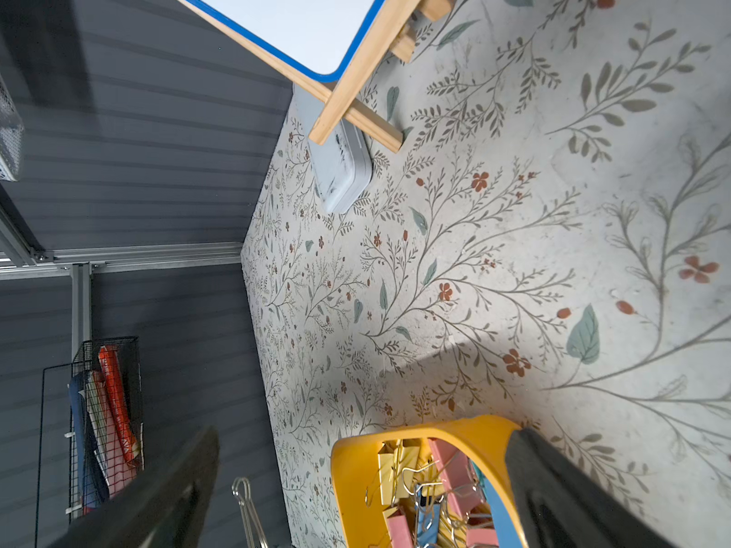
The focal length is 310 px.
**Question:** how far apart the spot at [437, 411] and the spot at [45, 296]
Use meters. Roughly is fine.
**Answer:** 0.92 m

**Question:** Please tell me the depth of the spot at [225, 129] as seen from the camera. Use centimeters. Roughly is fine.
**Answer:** 55 cm

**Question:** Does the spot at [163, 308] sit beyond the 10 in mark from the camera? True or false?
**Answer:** true

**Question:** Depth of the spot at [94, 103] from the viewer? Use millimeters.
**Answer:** 446 mm

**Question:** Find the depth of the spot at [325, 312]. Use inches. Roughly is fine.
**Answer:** 19 in

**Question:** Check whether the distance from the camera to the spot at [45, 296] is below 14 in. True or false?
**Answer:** false

